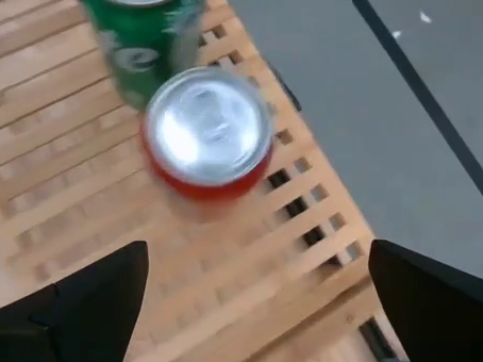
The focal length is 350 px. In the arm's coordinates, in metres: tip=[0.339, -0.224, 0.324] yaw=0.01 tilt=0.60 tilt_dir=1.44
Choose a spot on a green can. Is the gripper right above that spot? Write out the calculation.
Green can: at (146, 28)
Going straight down, the gripper lands at: (225, 266)
Offset right in the image ≈ -0.049 m
Offset up in the image ≈ 0.111 m
Image right, in the arm's axes = (cos(yaw), sin(yaw)) = (cos(0.01), sin(0.01)) = (1.000, 0.010)
Image up, in the arm's axes = (-sin(yaw), cos(yaw)) = (-0.010, 1.000)
Move = offset right × image right + offset up × image up = -0.049 × (1.000, 0.010) + 0.111 × (-0.010, 1.000) = (-0.050, 0.111) m
Goal = tip + move = (0.339, -0.224) + (-0.050, 0.111) = (0.289, -0.113) m
Length of the move = √((-0.050)² + 0.111²) = 0.122 m
Lined up (within 0.02 m)? 0.122 ≥ 0.02, so no
